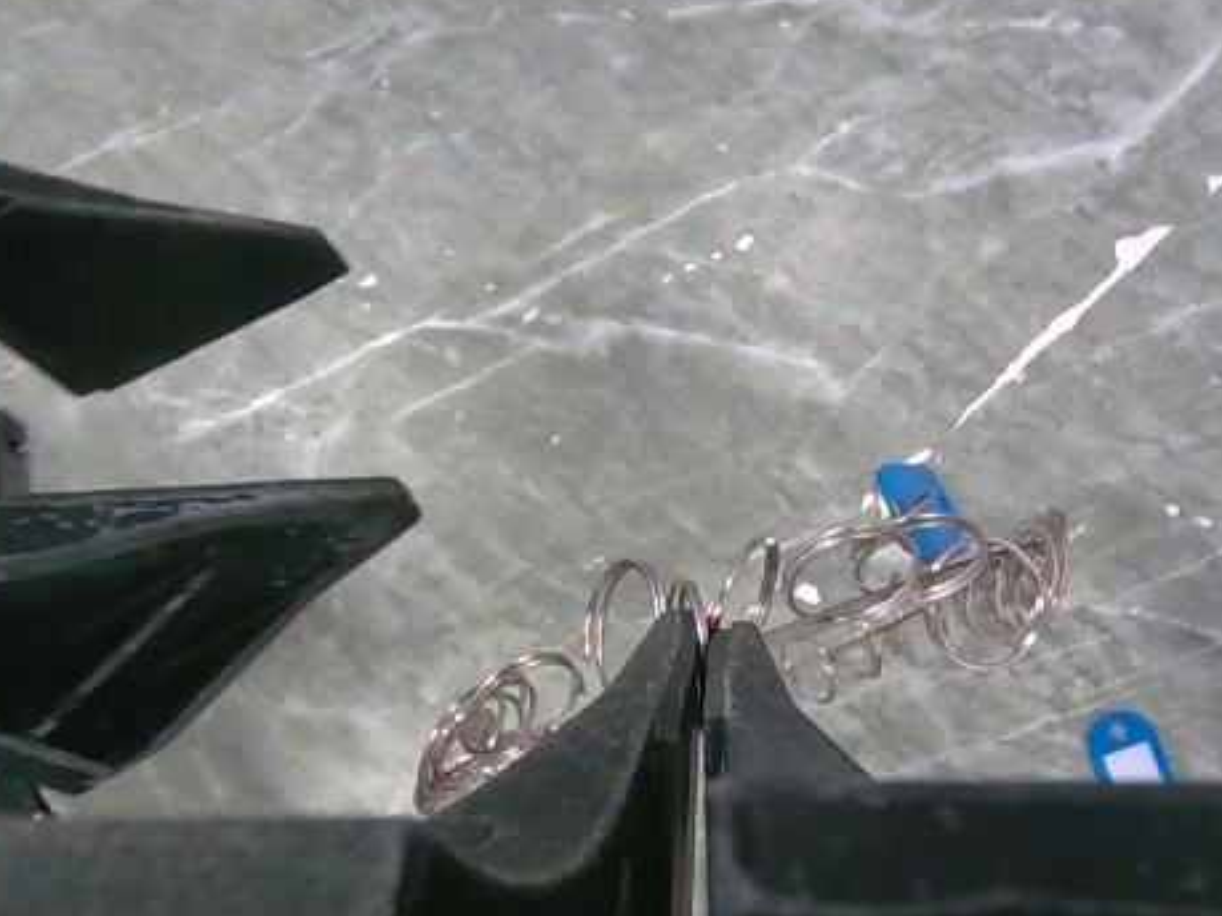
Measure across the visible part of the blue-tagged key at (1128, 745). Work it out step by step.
Physical span ≈ 2.3 cm
Opposite edges: (1087, 745), (1162, 745)
Apparent span = 1162 − 1087 = 75 px
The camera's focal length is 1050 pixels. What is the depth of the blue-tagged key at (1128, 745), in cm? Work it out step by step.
Distance from the camera = focal length × physical span / apparent span = 1050 × 2.3 / 75 = 32.2 cm
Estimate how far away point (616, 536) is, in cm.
36.5
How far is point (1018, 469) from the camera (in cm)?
35.0
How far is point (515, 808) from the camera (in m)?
0.079
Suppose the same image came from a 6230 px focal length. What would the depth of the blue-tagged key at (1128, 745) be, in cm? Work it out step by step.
Distance from the camera = focal length × physical span / apparent span = 6230 × 2.3 / 75 = 191.1 cm
